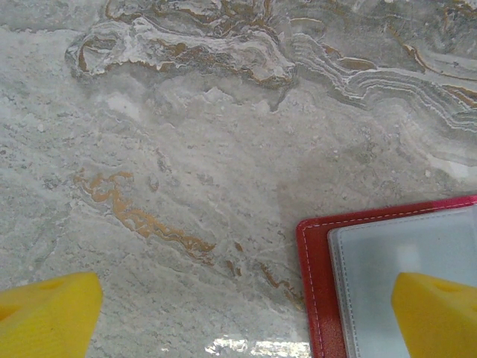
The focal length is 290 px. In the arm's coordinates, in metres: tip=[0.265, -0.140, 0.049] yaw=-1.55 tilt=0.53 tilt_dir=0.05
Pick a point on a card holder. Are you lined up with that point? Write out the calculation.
Card holder: pixel (434, 244)
Spot straight below the gripper: (247, 265)
Error right in the picture ≈ 0.080 m
Error up in the picture ≈ 0.009 m
Picture right, in the arm's axes = (cos(yaw), sin(yaw)) = (cos(-1.55), sin(-1.55)) = (0.021, -1.000)
Picture up, in the arm's axes = (-sin(yaw), cos(yaw)) = (1.000, 0.021)
Move = error right * picture right + error up * picture up = 0.080 * (0.021, -1.000) + 0.009 * (1.000, 0.021) = (0.011, -0.080) m
Goal = tip + move = (0.265, -0.140) + (0.011, -0.080) = (0.276, -0.220) m
Length of the move = sqrt(0.011^2 + (-0.080)^2) = 0.081 m
Lined up (within 0.02 m)? 0.081 >= 0.02, so no
